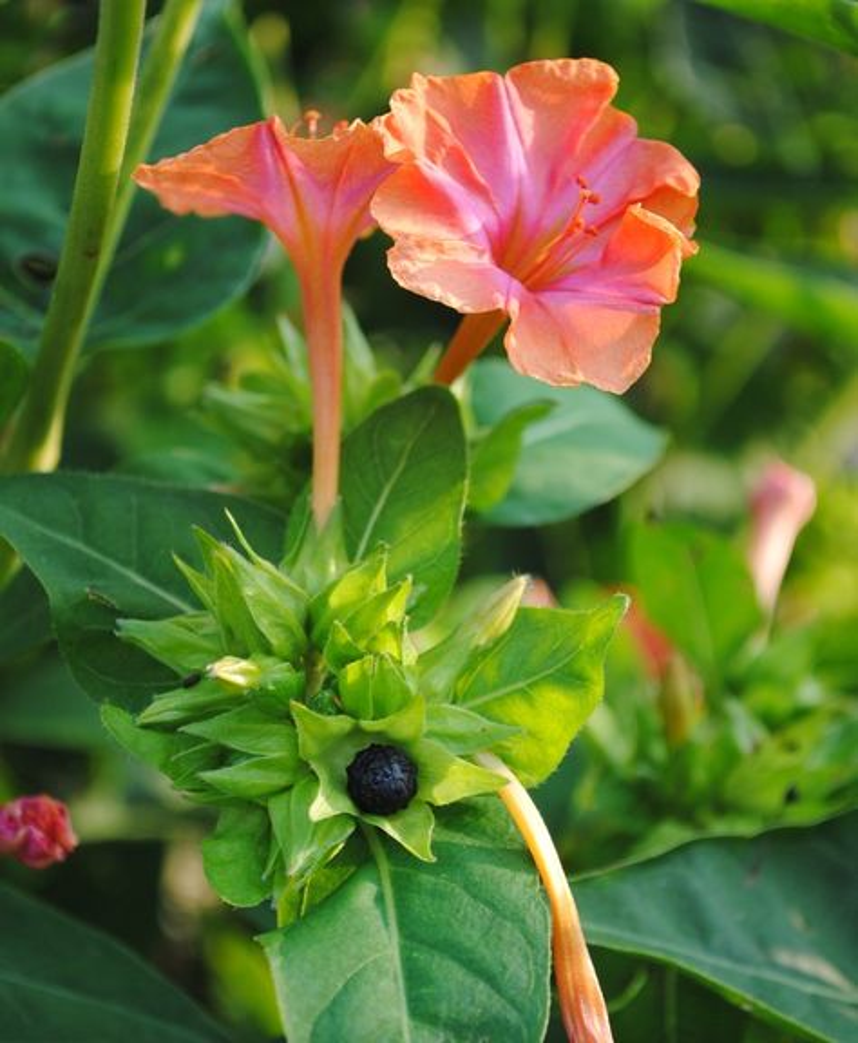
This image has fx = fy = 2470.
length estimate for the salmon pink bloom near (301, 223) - 49 millimeters
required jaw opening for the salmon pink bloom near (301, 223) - 27 millimeters
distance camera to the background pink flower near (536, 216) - 307 millimeters
